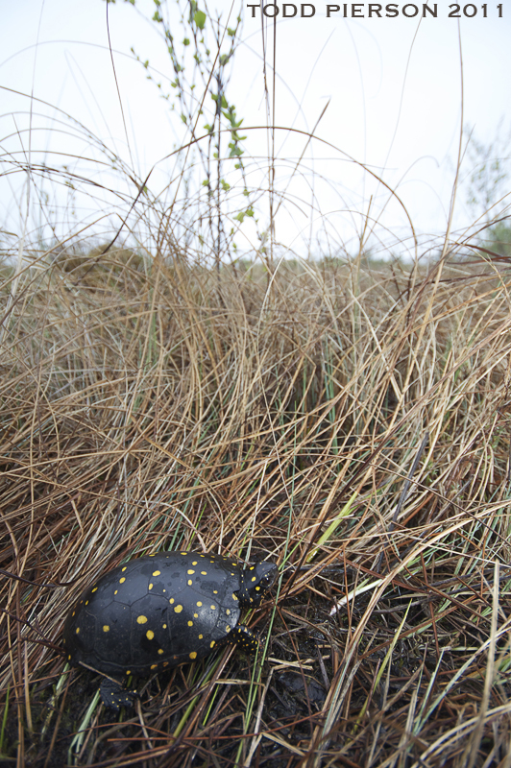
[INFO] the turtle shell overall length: 100 mm
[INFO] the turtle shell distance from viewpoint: 208 mm
